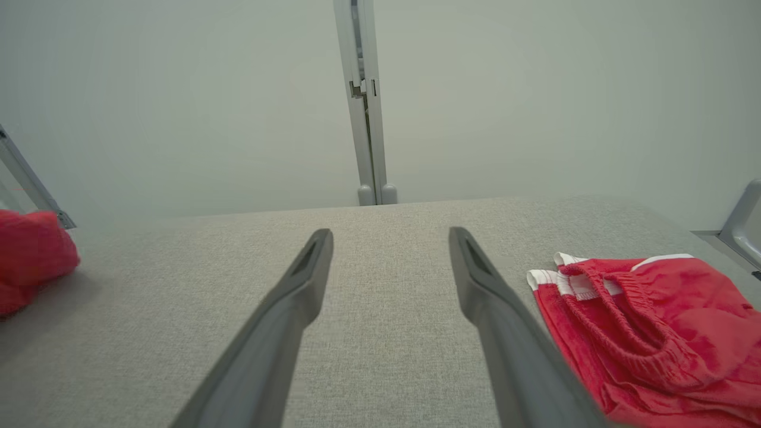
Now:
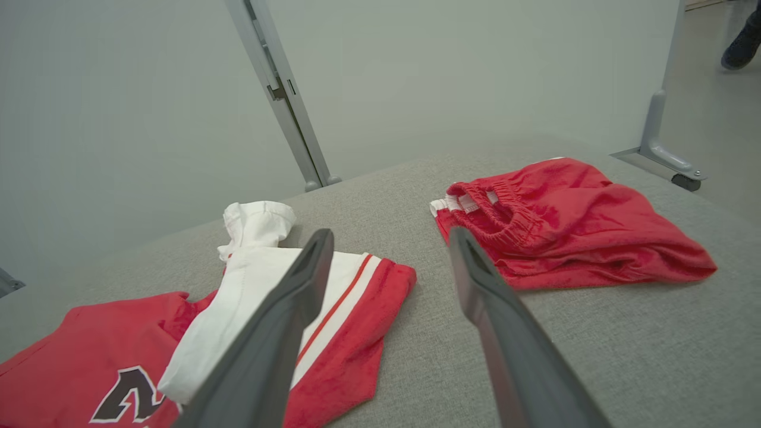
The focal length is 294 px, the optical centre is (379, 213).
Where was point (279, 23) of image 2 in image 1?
[379, 20]
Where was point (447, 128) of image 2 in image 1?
[521, 165]
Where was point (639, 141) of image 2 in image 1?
[721, 225]
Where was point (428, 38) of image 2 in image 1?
[529, 68]
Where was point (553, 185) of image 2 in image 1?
[685, 294]
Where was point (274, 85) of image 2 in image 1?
[357, 82]
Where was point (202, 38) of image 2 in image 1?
[297, 19]
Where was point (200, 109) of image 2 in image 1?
[277, 90]
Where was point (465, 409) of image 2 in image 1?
out of view
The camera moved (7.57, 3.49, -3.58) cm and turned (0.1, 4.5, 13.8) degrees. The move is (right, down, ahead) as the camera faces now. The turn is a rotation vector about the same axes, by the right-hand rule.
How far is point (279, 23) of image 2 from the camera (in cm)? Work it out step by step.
In image 1: (379, 20)
Lens distortion: small
Without the rotation = (379, 20) rotated by (-0.1, -4.5, -13.8) degrees = (310, 27)
Disparity in x = 310 - 279 = 31 px
Pixels from centre = 310 - 379 = -69 px
Depth = (focal length · move right - pixels from centre · move ahead) / disparity = (294 · 7.57 - (-69) · (-3.58)) / 31 = (2225.58 - 247.02) / 31 = 1978.56 / 31 = 63.8 cm
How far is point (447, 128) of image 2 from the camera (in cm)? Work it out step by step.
In image 1: (521, 165)
Lens distortion: small
Without the rotation = (521, 165) rotated by (-0.1, -4.5, -13.8) degrees = (479, 138)
Disparity in x = 479 - 447 = 32 px
Pixels from centre = 479 - 379 = 100 px
Depth = (focal length · move right - pixels from centre · move ahead) / disparity = (294 · 7.57 - 100 · (-3.58)) / 32 = (2225.58 - (-358)) / 32 = 2583.58 / 32 = 80.7 cm
